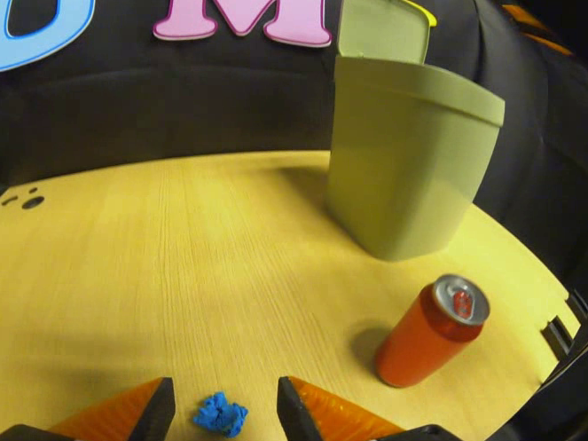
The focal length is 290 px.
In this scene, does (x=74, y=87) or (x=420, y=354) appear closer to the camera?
(x=420, y=354)

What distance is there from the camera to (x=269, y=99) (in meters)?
0.557

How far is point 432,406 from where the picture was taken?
189 millimetres

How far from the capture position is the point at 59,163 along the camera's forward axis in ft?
1.494

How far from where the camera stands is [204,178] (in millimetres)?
507

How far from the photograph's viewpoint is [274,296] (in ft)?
0.933

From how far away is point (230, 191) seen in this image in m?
0.475

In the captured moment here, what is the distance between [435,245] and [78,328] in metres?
0.474

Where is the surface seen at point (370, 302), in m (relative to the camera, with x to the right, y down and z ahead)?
(0.089, 0.099, 0.299)

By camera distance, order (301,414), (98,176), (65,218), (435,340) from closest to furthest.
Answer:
1. (301,414)
2. (435,340)
3. (65,218)
4. (98,176)

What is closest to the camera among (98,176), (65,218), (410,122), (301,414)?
(301,414)

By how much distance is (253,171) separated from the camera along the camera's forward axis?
0.561 meters

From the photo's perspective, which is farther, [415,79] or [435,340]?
[415,79]

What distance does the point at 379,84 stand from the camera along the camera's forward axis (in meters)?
0.300

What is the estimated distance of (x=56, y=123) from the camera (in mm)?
389

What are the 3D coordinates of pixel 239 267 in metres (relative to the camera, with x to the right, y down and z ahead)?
(-0.061, 0.061, 0.315)

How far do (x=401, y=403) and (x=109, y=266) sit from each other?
1.162 feet

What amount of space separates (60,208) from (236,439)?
482 mm

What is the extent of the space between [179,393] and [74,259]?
0.786ft

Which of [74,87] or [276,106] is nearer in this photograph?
[74,87]

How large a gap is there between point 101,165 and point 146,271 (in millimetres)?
399

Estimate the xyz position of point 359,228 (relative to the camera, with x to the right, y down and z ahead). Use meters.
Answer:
(0.095, 0.011, 0.403)

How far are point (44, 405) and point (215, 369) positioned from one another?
0.161 m
